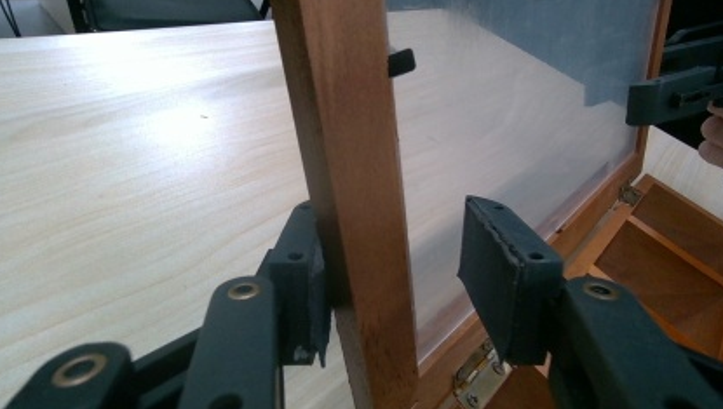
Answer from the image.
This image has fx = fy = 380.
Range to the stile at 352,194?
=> It's about 6.9 centimeters away.
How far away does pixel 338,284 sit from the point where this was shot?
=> It's 7.7 centimeters away.
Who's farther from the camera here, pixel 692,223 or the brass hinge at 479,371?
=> pixel 692,223
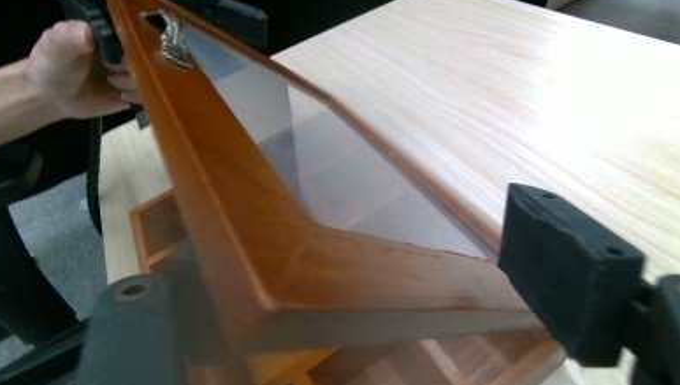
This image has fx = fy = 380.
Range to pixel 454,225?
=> It's about 29.0 centimeters away.
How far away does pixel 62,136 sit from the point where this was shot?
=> It's 149.4 centimeters away.
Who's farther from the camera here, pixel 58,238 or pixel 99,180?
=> pixel 58,238
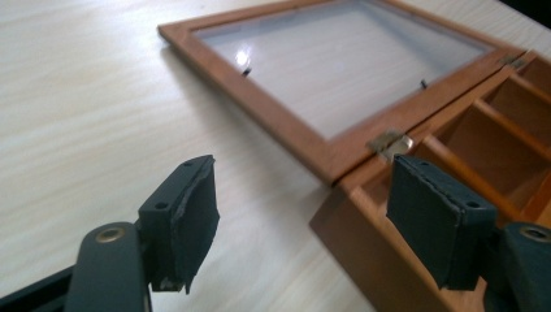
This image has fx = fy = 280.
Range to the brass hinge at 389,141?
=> It's about 14.6 centimeters away.
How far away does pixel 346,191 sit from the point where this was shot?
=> It's 12.4 centimeters away.
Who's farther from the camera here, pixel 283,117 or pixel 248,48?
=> pixel 248,48
